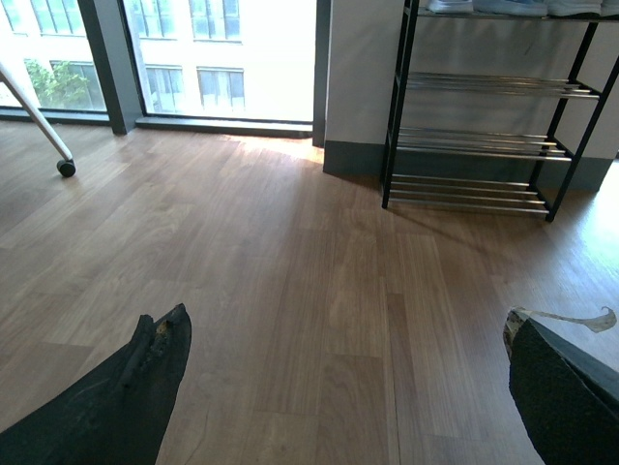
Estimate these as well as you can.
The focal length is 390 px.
As the crow flies, the surface at [320, 27] to the surface at [432, 371] is 120cm.
Ranking the surface at [432, 371] and the surface at [320, 27] by depth, the farther comes out as the surface at [320, 27].
The depth of the surface at [540, 442] is 8cm.
The distance from the surface at [270, 384] to the surface at [540, 442] is 62cm.
Checking the surface at [301, 393] against the surface at [230, 232], the farther from the camera turns out to be the surface at [230, 232].
